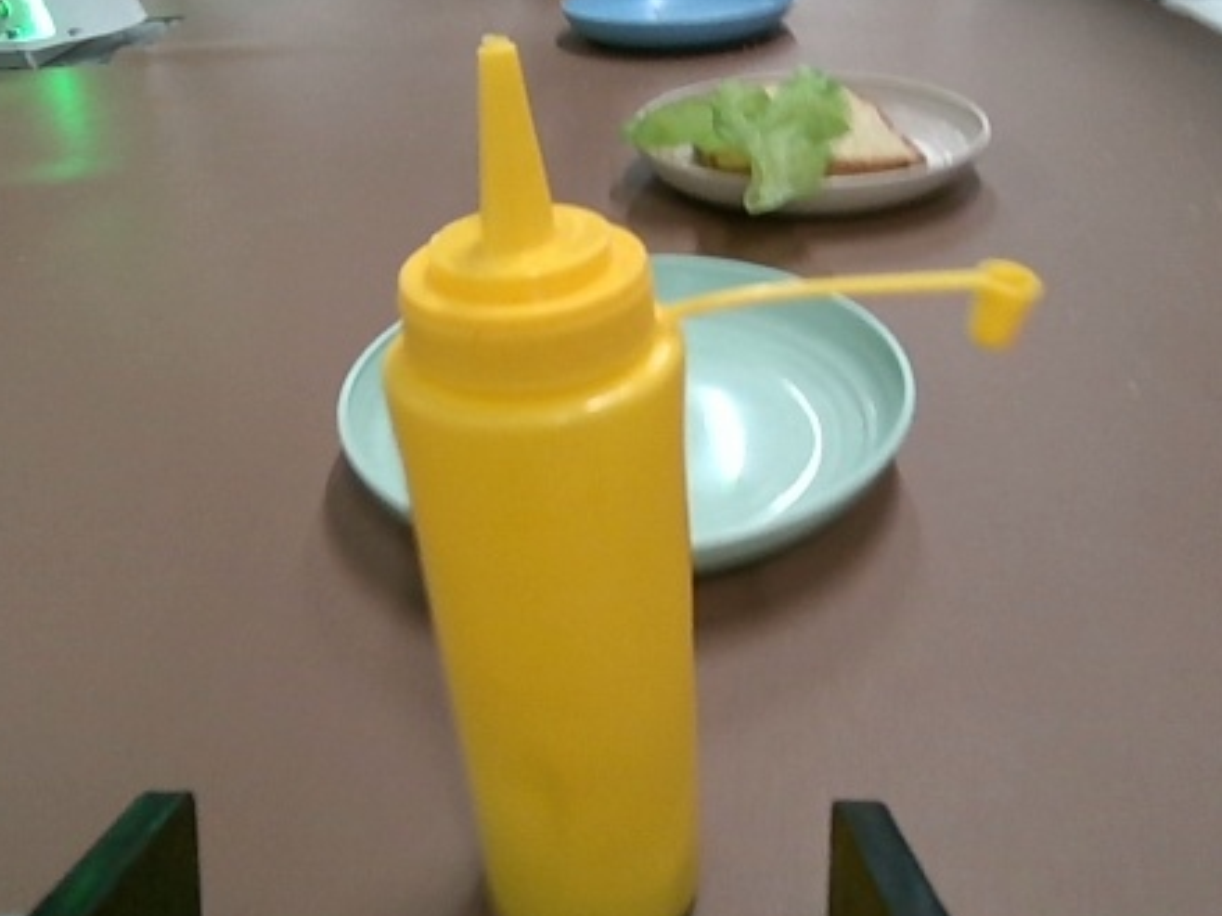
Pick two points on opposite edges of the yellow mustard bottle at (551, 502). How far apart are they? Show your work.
Actual size ≈ 4.4 cm
Edges: (412, 508), (684, 498)
Apparent size = √((684 − 412)² + (508 − 498)²) = 272 px
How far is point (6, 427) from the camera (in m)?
0.425
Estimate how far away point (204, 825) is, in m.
0.259
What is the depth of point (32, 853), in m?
0.255
